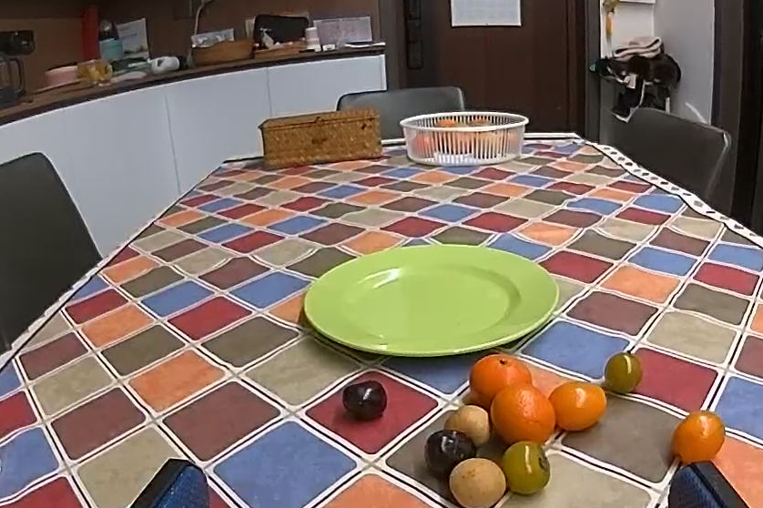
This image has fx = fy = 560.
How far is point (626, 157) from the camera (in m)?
1.034
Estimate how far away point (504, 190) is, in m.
0.857
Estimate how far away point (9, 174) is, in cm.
93.2
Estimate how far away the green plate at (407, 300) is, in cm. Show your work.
Real size ≈ 21.4 cm
Edge pixels: (305, 300), (555, 300)
Apparent size = 555 − 305 = 250 px
Depth = focal length × real size ÷ apparent size = 560 × 21.4 ÷ 250 = 47.9 cm
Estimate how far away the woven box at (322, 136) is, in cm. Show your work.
Real size ≈ 24.1 cm
Edge pixels: (263, 143), (378, 131)
Apparent size = √((378 − 263)² + (143 − 131)²) = 116 px
Depth = focal length × real size ÷ apparent size = 560 × 24.1 ÷ 116 = 116.3 cm
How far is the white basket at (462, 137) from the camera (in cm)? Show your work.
Real size ≈ 23.2 cm
Edge pixels: (404, 138), (523, 138)
Apparent size = 523 − 404 = 119 px
Depth = focal length × real size ÷ apparent size = 560 × 23.2 ÷ 119 = 109.2 cm
